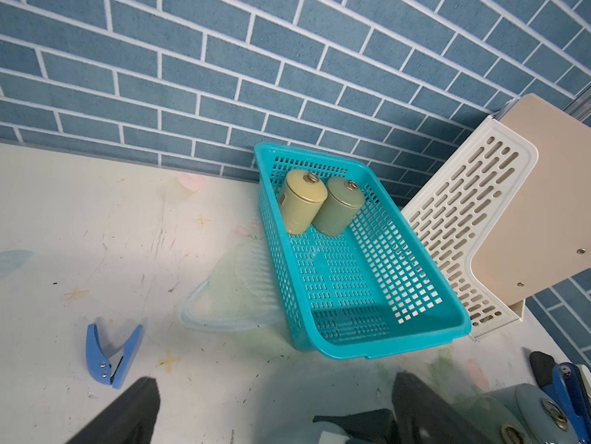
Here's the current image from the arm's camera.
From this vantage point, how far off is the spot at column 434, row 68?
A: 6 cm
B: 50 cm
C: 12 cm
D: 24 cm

B

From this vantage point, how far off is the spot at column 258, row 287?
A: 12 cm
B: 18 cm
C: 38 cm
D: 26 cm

C

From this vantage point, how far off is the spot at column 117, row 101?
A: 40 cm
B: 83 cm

A

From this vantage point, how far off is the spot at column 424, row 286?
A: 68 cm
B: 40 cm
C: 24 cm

B

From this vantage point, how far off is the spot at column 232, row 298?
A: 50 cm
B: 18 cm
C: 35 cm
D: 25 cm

C

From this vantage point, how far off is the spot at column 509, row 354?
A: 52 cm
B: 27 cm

A

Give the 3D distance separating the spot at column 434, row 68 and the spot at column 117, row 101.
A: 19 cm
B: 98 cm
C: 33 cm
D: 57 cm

D

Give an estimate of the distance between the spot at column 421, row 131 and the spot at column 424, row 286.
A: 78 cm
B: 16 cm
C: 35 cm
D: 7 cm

C

